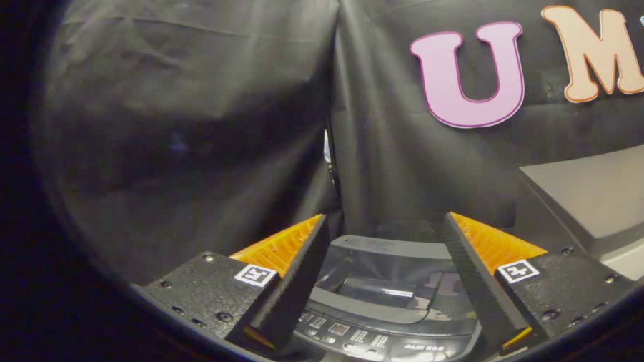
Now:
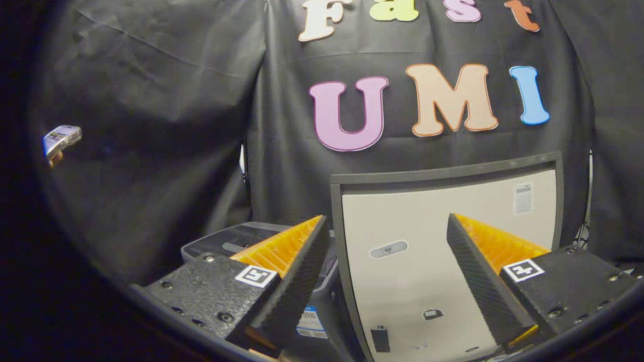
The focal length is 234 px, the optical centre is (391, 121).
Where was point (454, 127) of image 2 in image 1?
[609, 89]
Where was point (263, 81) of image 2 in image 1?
[343, 43]
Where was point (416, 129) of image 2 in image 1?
[568, 91]
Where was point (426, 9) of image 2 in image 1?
out of view
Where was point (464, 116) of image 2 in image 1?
[616, 74]
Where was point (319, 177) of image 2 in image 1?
[437, 165]
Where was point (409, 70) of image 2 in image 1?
[544, 13]
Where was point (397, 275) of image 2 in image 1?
out of view
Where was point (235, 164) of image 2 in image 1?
[318, 159]
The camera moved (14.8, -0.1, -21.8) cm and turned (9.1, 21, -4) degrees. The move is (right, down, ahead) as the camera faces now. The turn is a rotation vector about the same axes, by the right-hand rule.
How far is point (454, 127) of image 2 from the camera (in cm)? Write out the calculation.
In image 1: (609, 89)
Lens distortion: too large to triangulate
Depth ≈ 78.3 cm
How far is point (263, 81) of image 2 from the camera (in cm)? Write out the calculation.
In image 1: (343, 43)
Lens distortion: too large to triangulate
Depth ≈ 84.7 cm
